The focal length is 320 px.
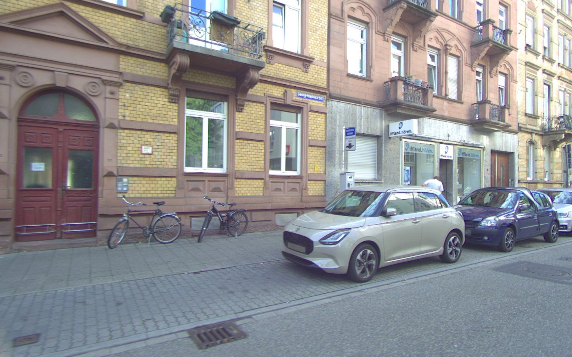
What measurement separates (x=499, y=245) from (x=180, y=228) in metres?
7.66

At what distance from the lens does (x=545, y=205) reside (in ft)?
28.7

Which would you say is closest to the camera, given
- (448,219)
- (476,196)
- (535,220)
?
(448,219)

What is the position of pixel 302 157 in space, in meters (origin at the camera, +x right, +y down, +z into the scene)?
(0.52, -0.63, 10.32)

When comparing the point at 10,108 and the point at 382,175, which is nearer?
the point at 10,108

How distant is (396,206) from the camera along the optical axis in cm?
643

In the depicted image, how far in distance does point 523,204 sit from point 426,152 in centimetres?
616

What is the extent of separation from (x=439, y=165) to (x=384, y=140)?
447 cm

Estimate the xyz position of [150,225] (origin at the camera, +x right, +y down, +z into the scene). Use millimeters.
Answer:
(-3030, 1015, 7277)

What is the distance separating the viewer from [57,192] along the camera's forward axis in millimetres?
7159

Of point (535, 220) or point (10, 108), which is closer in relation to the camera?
point (10, 108)

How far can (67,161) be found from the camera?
726 centimetres

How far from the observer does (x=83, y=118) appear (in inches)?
292

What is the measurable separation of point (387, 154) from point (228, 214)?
22.6 ft

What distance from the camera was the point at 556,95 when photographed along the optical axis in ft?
70.9

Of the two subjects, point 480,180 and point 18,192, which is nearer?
point 18,192

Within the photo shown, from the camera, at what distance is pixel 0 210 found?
634cm

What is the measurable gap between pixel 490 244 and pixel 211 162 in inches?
293

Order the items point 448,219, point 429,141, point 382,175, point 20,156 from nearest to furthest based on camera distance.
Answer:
point 448,219
point 20,156
point 382,175
point 429,141

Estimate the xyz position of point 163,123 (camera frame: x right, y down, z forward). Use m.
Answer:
(-3.03, -1.31, 7.98)

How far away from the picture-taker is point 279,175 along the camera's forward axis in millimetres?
9893

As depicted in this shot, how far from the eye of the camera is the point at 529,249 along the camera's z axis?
7.49 meters

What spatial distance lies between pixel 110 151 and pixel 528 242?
34.7 feet
